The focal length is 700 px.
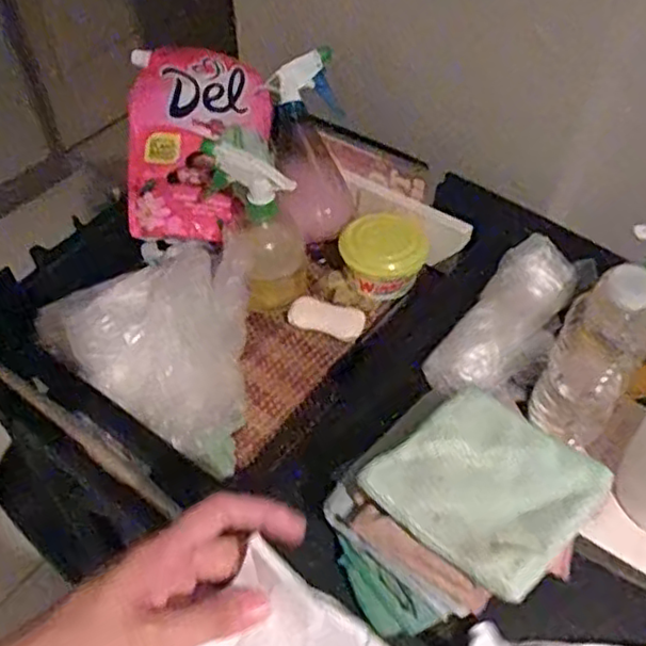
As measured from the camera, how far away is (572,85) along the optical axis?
754 mm

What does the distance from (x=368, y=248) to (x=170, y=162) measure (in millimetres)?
248

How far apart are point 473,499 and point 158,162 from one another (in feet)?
1.767

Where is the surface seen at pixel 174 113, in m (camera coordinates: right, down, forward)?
(-0.174, -0.245, 0.815)

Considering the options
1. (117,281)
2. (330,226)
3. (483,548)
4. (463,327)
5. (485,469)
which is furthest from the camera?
(330,226)

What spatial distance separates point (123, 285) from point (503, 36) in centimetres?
49.0

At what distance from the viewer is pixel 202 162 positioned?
796mm

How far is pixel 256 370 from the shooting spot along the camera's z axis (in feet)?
2.458

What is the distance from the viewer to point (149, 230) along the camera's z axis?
30.92 inches

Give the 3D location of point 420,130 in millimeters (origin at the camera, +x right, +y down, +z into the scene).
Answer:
(117, -231, 838)

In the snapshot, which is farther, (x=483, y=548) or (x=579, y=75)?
(x=579, y=75)

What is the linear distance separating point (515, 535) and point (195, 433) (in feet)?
1.037

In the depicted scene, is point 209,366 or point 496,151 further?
point 496,151

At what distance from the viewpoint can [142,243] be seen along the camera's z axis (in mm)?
814

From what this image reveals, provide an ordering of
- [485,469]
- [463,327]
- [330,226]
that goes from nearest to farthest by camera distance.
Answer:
1. [485,469]
2. [463,327]
3. [330,226]

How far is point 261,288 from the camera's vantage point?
75.9cm

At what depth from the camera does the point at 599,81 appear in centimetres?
74.0

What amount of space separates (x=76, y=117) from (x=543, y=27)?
54.7 centimetres

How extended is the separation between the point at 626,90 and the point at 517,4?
14.7 centimetres

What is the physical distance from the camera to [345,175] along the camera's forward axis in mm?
827

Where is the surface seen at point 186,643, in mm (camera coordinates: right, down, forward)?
(-65, 151, 334)

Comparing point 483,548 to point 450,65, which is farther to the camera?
point 450,65

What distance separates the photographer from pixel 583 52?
0.736 m
